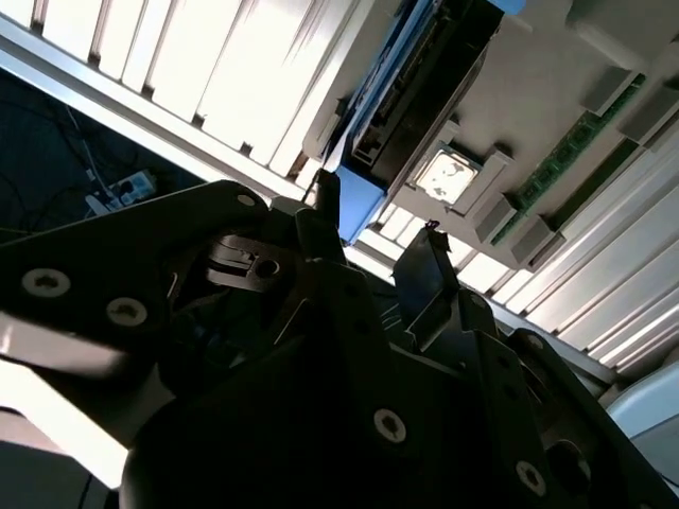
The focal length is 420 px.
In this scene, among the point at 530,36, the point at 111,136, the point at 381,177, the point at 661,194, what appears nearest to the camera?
the point at 381,177

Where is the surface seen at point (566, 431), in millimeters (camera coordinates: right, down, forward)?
(53, 42, 97)

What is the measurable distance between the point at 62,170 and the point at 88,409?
1.436m

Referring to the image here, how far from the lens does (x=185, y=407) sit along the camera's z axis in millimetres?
62

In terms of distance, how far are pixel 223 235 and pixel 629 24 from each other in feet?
0.473

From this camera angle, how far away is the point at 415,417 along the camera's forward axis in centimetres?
6.8

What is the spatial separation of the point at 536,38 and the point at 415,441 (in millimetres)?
276

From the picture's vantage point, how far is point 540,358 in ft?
0.365

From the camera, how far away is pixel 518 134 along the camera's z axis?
28.9 cm

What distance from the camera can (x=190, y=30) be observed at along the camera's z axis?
27.6cm

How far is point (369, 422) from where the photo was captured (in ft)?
0.207

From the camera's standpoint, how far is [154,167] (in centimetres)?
121.1

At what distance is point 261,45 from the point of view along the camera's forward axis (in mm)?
278

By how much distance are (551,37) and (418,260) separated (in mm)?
206

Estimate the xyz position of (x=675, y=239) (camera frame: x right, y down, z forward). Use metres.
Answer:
(0.267, -0.011, 0.328)

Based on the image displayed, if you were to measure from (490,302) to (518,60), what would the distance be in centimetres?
20.0

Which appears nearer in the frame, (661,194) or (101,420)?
(101,420)

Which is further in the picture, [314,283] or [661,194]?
[661,194]

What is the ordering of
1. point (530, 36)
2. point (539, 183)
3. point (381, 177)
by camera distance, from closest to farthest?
point (381, 177) < point (530, 36) < point (539, 183)

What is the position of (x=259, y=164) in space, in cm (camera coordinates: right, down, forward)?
(-6.0, -6.7, 32.3)

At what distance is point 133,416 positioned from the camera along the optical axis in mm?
63

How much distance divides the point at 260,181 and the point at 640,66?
25.1cm

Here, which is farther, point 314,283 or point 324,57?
point 324,57
